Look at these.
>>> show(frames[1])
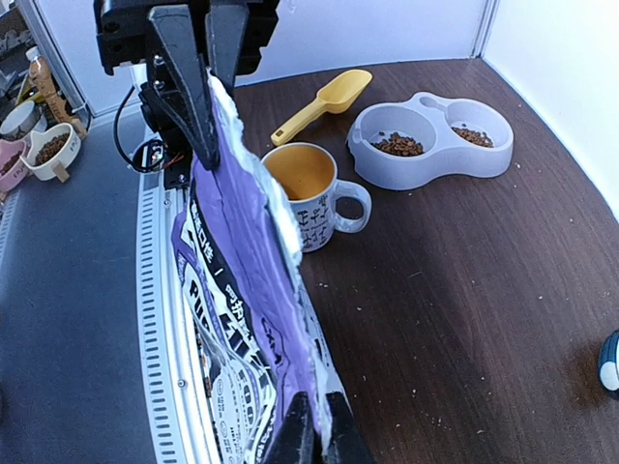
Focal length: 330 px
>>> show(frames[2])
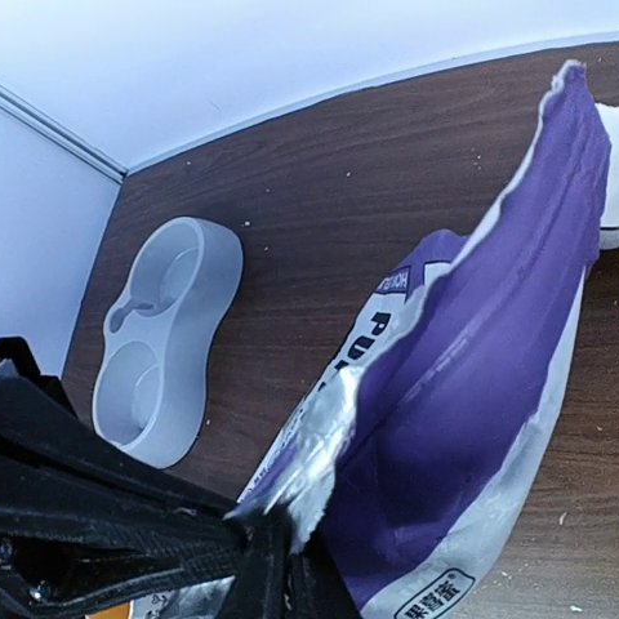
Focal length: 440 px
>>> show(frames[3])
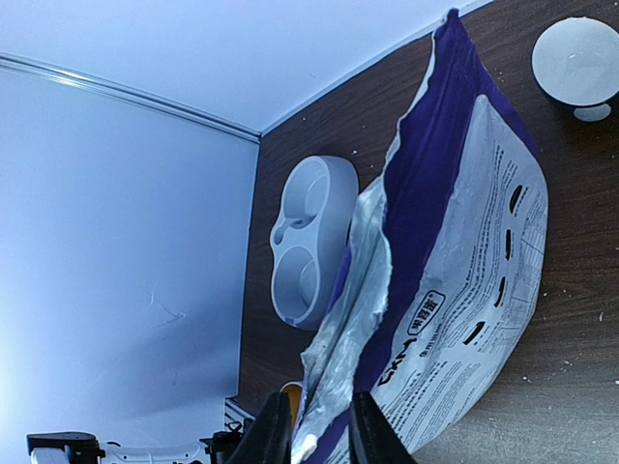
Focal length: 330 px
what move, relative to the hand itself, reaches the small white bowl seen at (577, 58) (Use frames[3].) It needs 28.7cm right, 16.2cm up and 23.7cm forward.
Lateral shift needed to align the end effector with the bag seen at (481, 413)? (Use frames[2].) Maybe 4.5cm right.
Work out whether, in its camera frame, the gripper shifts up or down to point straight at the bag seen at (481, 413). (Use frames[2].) Shift up, then it points at the bag seen at (481, 413).
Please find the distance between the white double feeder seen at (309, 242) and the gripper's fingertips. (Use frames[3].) 42.9cm away.
